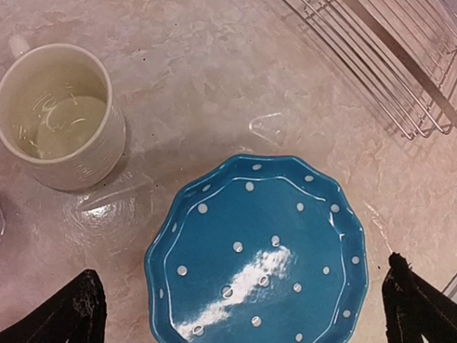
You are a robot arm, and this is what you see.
Input: which way from the jaws is the cream mug in the image, right or left?
Output: left
Input: Seen from the wrist camera, is moving the blue plate at 254,259 toward the cream mug a move to the right or to the left?
Output: left
Input: When the blue plate at 254,259 is moved to the cream mug, is the motion up or down in the image?
Output: up
